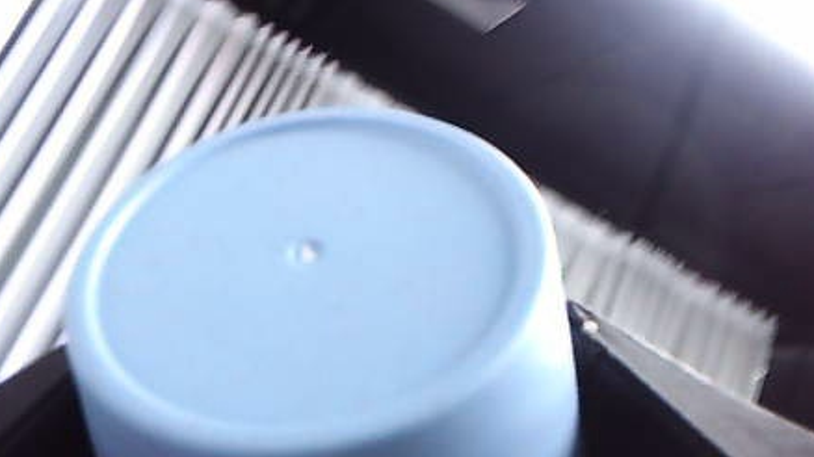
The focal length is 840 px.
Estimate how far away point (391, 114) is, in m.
0.110
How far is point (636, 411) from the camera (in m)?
0.103
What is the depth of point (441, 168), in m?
0.102
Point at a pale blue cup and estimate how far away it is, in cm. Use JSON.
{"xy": [313, 274], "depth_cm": 9.4}
